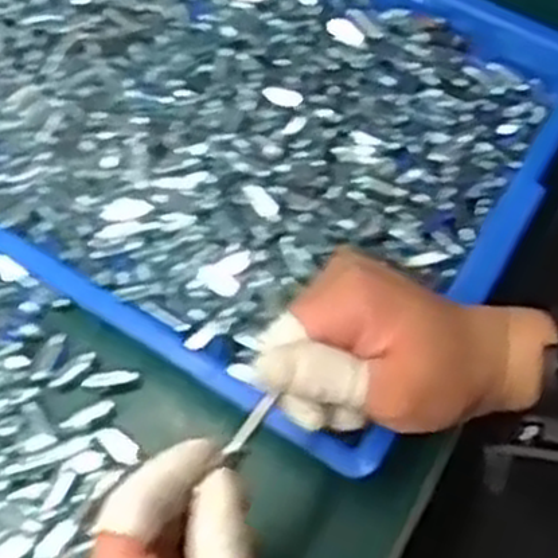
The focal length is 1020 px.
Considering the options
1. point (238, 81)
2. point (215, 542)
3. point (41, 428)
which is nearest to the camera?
point (215, 542)

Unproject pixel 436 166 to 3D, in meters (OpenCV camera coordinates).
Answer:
(0.094, -0.068, 0.604)

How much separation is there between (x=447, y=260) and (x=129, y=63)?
0.228 m

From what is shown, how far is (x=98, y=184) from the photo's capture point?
59.3cm

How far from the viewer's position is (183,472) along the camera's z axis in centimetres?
43.2

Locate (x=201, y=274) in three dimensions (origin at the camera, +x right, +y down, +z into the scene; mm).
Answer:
(-43, -3, 562)

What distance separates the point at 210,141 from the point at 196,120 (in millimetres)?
21

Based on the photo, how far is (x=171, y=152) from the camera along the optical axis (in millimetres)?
597

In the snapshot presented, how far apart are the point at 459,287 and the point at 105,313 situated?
0.635 ft

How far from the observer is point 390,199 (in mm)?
588

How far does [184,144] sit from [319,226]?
97 mm

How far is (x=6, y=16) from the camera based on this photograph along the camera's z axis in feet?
2.120

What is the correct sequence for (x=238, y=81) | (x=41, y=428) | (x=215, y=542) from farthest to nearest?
(x=238, y=81) > (x=41, y=428) > (x=215, y=542)

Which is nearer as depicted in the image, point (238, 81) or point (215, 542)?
point (215, 542)

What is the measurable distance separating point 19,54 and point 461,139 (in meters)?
0.280

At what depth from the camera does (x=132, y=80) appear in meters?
0.616

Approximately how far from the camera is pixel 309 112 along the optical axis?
611mm

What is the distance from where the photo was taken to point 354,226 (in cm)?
57.9

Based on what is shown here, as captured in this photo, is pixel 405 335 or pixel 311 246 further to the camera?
pixel 311 246

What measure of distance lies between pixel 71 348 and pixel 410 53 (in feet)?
0.891

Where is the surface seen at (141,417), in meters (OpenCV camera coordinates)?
(-0.074, 0.074, 0.566)

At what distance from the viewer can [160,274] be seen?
0.573 meters
